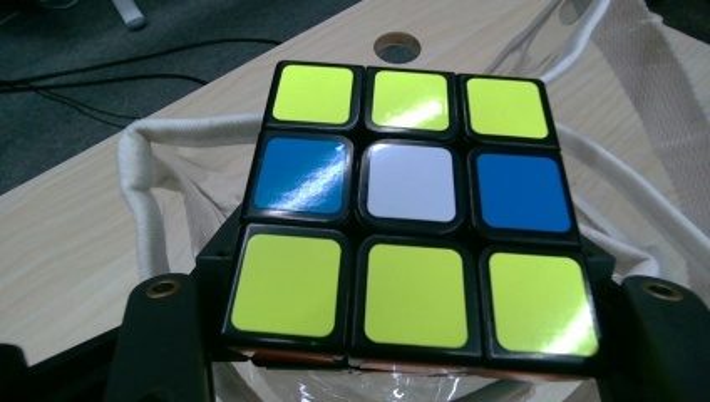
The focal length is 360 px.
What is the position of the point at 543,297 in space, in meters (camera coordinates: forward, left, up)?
(0.065, -0.034, -0.017)

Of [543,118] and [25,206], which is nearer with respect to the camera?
[543,118]

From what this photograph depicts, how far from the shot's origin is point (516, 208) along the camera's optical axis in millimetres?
73

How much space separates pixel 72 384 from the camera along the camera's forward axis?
63mm

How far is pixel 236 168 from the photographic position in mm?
316

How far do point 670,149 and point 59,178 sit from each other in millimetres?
435

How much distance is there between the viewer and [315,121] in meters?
0.08

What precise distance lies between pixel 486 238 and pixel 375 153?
0.094ft

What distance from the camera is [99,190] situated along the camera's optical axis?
0.31 meters

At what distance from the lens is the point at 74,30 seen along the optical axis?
53.78 inches

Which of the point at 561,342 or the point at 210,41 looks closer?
the point at 561,342

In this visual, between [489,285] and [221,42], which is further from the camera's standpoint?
[221,42]

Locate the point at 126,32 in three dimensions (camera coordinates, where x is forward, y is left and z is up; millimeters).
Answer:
(1361, 864, 637)

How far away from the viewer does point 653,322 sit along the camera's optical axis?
5.8cm

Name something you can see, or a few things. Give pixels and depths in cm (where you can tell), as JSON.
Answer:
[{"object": "clear bag", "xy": [637, 101]}, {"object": "puzzle cube", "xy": [411, 208], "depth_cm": 7.3}]

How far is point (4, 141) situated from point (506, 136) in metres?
1.56

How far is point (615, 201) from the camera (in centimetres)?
29.2

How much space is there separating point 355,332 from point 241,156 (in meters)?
0.29
